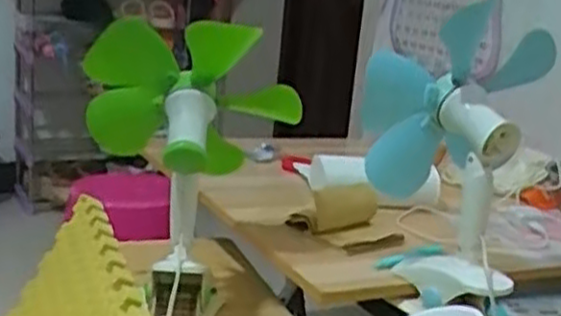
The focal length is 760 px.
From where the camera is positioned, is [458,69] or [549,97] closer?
[458,69]

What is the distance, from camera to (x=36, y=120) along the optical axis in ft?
8.07

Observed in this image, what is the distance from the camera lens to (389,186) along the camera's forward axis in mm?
872

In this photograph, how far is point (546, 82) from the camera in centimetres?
130.7

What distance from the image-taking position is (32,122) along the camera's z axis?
243.3cm

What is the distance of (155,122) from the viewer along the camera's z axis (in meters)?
0.90

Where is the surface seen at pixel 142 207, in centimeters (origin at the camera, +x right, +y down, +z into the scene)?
(-31.8, 11.5, 175.3)

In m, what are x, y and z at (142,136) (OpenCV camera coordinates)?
(-0.169, -0.026, 0.935)

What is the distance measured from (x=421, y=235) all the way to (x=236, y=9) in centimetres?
153.4

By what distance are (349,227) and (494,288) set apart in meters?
0.25

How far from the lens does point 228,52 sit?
85.8 centimetres

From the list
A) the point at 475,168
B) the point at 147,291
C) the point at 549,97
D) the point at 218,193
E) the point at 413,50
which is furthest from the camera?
the point at 413,50

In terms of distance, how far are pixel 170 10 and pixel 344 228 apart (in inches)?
59.99

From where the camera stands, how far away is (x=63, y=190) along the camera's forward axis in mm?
2406

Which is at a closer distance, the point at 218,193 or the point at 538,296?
the point at 538,296

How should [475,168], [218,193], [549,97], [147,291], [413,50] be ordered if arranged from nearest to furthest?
[475,168], [147,291], [218,193], [549,97], [413,50]

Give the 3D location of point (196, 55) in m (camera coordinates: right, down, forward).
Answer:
(-0.089, -0.109, 0.810)

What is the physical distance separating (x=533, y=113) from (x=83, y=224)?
2.603 ft

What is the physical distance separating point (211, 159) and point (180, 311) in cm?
17.8

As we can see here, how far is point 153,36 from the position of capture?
860 mm

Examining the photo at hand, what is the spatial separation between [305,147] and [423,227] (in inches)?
18.80

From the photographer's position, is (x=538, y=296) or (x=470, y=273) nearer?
(x=470, y=273)

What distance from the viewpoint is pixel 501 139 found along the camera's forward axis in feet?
2.62
